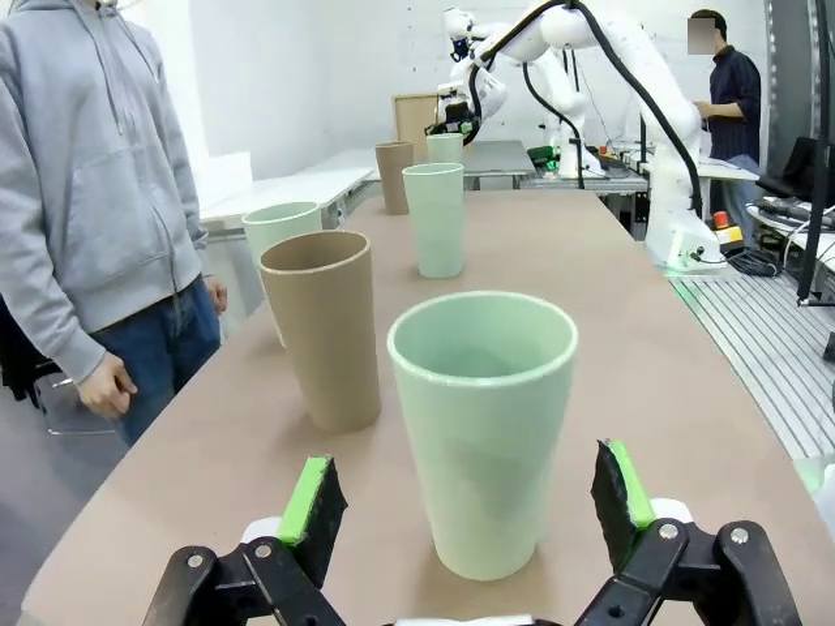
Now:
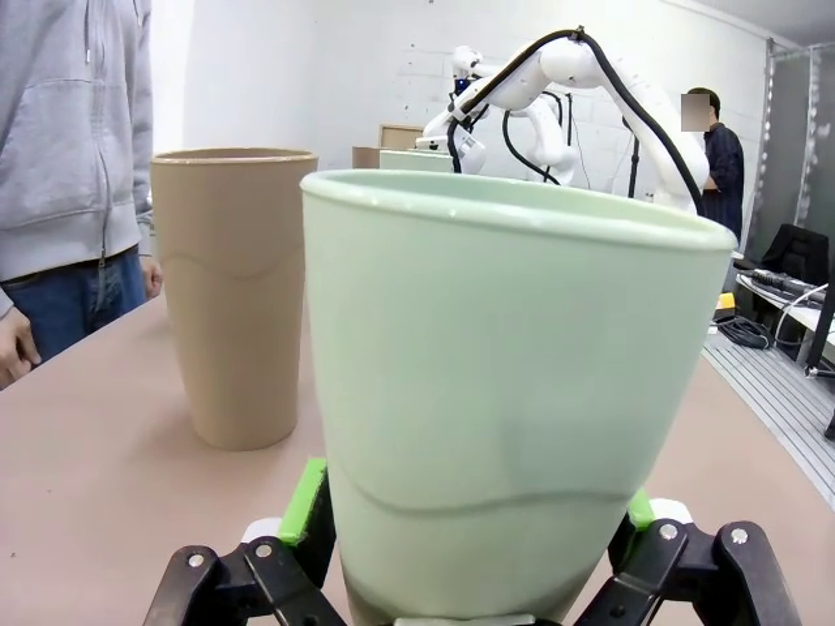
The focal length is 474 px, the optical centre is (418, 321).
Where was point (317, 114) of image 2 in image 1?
[328, 93]
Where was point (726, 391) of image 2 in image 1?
[698, 342]
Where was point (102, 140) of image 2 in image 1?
[152, 195]
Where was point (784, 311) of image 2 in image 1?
[789, 238]
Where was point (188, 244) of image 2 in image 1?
[285, 320]
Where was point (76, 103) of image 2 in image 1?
[122, 170]
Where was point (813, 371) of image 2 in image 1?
[804, 302]
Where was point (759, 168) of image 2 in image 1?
[771, 82]
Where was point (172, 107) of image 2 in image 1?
[190, 122]
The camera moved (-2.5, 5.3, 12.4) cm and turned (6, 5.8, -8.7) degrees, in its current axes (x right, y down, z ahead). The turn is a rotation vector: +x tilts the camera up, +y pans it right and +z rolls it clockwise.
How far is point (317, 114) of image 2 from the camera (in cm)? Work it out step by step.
In image 1: (328, 93)
Lens distortion: too large to triangulate
Estimated depth: about 335.6 cm
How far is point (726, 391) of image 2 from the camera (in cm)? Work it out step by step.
In image 1: (698, 342)
Lens distortion: too large to triangulate
Estimated depth: about 36.8 cm
